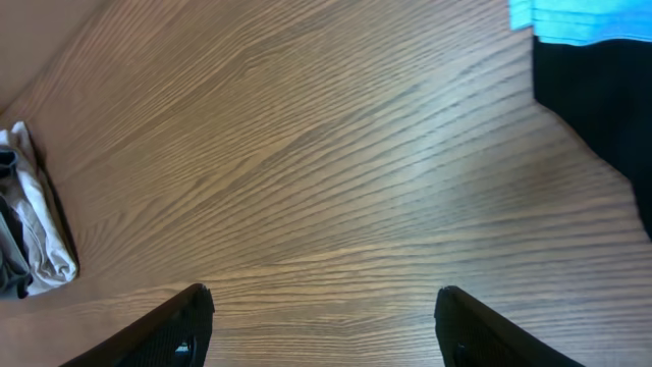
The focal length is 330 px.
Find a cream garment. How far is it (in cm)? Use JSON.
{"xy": [53, 266], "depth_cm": 56.7}
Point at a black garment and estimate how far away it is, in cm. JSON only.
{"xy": [592, 77], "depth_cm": 20.0}
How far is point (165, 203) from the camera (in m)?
0.439
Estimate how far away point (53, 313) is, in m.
0.670
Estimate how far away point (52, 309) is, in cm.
66.9
